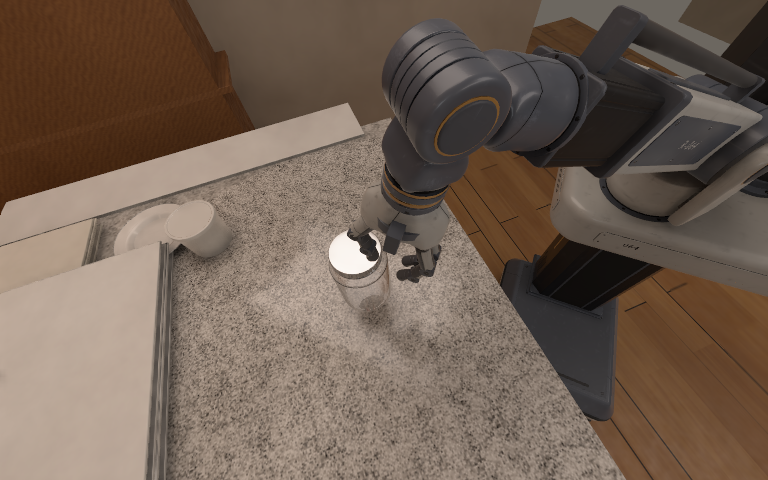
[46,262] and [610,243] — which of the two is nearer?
[610,243]

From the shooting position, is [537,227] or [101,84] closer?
[101,84]

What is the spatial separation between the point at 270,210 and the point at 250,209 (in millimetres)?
54

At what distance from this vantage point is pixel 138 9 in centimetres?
98.9

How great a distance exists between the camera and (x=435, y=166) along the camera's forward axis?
0.20m

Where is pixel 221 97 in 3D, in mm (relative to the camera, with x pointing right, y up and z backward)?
(-729, 640, -1293)

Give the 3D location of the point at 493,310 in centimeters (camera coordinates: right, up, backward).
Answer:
(20.8, -13.4, -54.8)

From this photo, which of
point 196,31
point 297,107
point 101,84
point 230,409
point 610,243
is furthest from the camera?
point 297,107

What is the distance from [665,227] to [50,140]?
2.03m

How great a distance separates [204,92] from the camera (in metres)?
1.25

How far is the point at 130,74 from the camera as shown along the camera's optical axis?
111.8 cm

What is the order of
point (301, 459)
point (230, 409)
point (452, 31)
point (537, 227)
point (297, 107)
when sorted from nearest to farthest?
point (452, 31), point (301, 459), point (230, 409), point (537, 227), point (297, 107)

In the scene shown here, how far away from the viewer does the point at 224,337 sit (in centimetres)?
56.0

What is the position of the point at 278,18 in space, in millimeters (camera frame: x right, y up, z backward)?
(-548, 1151, -1497)

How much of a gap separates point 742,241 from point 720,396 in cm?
130.8

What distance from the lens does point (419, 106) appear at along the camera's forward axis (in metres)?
0.16

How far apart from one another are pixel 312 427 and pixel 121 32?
1428mm

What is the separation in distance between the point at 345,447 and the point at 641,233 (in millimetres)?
610

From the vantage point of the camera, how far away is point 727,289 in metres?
1.45

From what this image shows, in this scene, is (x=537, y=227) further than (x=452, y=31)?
Yes

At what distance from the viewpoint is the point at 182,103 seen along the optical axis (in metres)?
1.26

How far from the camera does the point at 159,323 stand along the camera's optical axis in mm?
548

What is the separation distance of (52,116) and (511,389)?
1807mm
